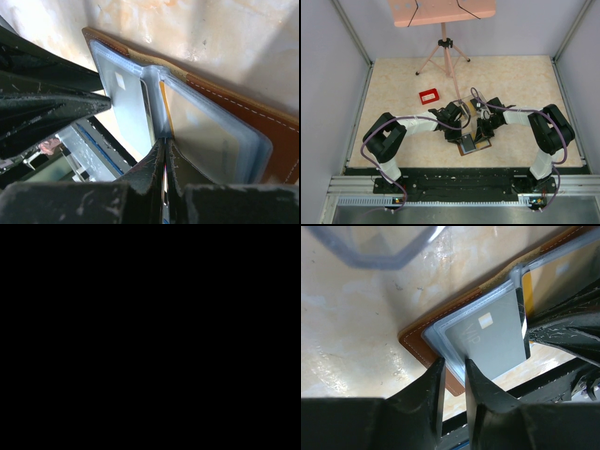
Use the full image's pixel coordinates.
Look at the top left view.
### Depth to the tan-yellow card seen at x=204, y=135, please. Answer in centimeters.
10.4 cm from the camera.

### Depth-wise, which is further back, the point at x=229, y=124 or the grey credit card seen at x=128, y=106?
I'd go with the grey credit card seen at x=128, y=106.

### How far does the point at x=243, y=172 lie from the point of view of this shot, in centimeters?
About 9.3 cm from the camera.

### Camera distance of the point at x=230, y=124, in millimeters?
86 mm from the camera.

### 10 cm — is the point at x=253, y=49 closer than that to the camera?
Yes.

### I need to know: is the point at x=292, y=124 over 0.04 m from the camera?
Yes.

